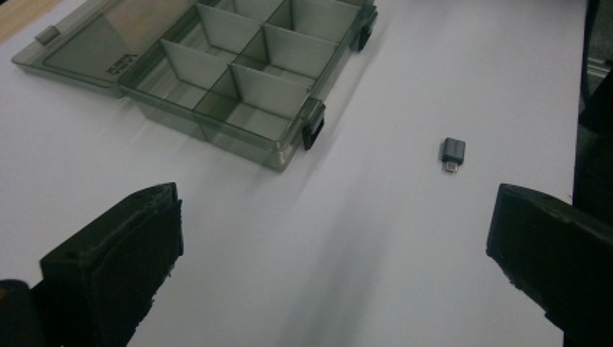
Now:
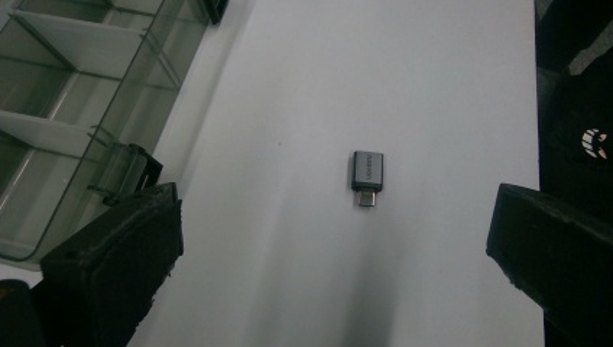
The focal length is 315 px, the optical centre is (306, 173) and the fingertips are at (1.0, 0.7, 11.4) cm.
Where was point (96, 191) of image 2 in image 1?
[303, 120]
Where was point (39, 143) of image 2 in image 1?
[252, 98]
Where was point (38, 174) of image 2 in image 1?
[243, 117]
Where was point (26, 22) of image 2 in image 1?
[266, 31]
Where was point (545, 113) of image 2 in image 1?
[585, 151]
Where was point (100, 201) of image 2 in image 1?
[300, 129]
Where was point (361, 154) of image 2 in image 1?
[451, 140]
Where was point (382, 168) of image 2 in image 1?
[464, 150]
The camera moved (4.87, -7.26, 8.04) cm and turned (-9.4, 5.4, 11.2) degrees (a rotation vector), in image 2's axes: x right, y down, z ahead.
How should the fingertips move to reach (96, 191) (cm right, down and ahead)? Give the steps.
Match in image 1: (303, 120)
Lens distortion: small
With the camera's turn undone = (303, 120) rotated by (9.4, -5.4, -11.2) degrees = (257, 69)
Parallax in x = 257 - 96 = 161 px
Pixels from centre = 257 - 306 = -49 px
Depth = (focal length · move right - pixels from centre · move ahead) / parallax = (315 · 4.87 - (-49) · 8.04) / 161 = (1534.05 - (-393.96)) / 161 = 1928.01 / 161 = 12.0 cm
Right of the camera = (x - centre x) · depth / focal length = (96 - 306) · 12.0 / 315 = -8.0 cm
Down from the camera = (y - centre y) · depth / focal length = (191 - 173) · 12.0 / 315 = 0.7 cm
Offset = (right, down, depth) - fingertips = (-8.0, 0.7, 12.0) - (1.0, 0.7, 11.4) = (-9.0, 0.0, 0.6) cm
Is that point where the fingertips would close? no
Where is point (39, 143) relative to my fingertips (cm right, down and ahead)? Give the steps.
Match in image 1: (252, 98)
Lens distortion: small
With the camera's turn undone = (252, 98) rotated by (9.4, -5.4, -11.2) degrees = (197, 55)
Parallax in x = 197 - 39 = 158 px
Pixels from centre = 197 - 306 = -109 px
Depth = (focal length · move right - pixels from centre · move ahead) / parallax = (315 · 4.87 - (-109) · 8.04) / 158 = (1534.05 - (-876.36)) / 158 = 2410.41 / 158 = 15.3 cm
Right of the camera = (x - centre x) · depth / focal length = (39 - 306) · 15.3 / 315 = -13.0 cm
Down from the camera = (y - centre y) · depth / focal length = (143 - 173) · 15.3 / 315 = -1.5 cm
Offset = (right, down, depth) - fingertips = (-13.0, -1.5, 15.3) - (1.0, 0.7, 11.4) = (-14.0, -2.2, 3.9) cm
Is that point where the fingertips would close? no
